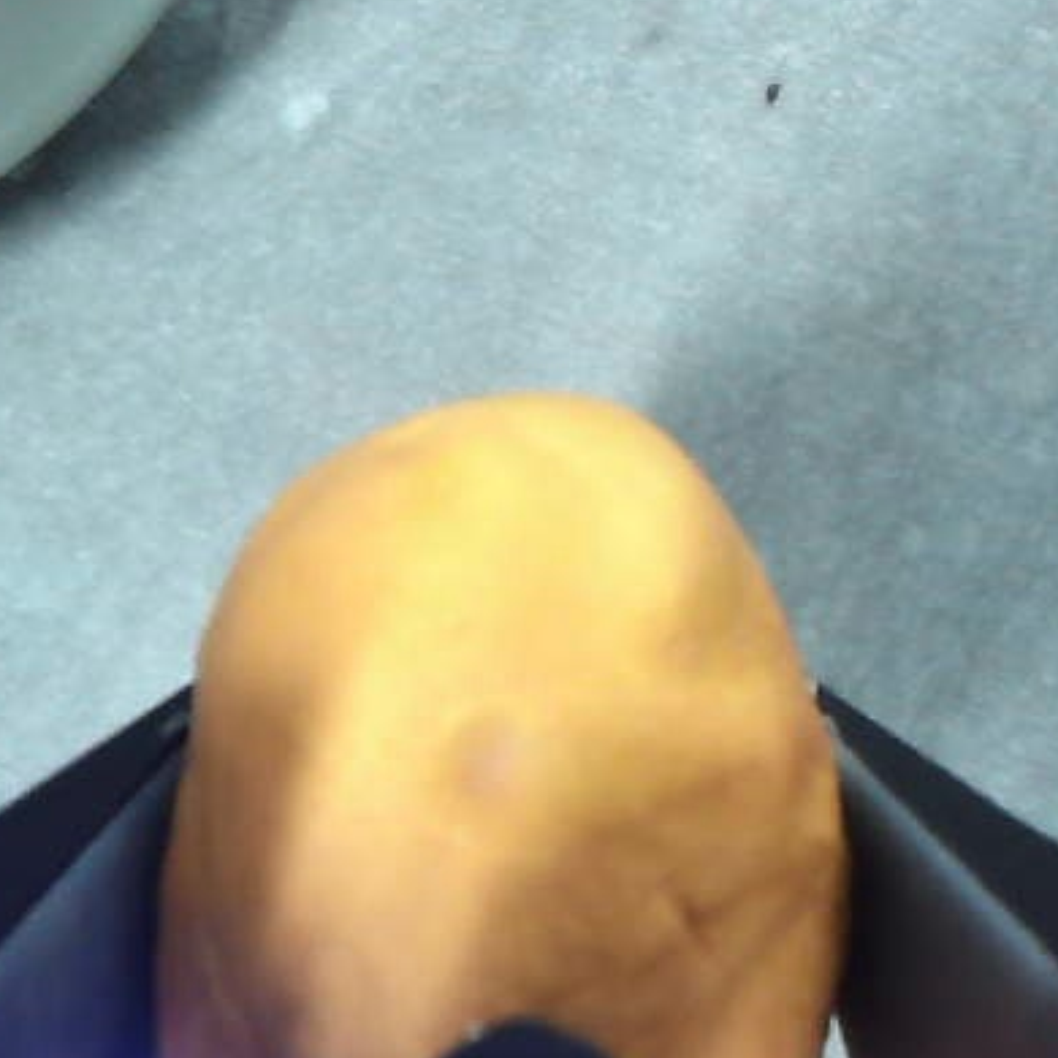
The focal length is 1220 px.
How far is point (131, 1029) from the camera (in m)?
0.104
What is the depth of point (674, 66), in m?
0.228
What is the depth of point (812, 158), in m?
0.225
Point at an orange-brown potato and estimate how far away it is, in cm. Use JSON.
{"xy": [511, 763], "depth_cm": 8.3}
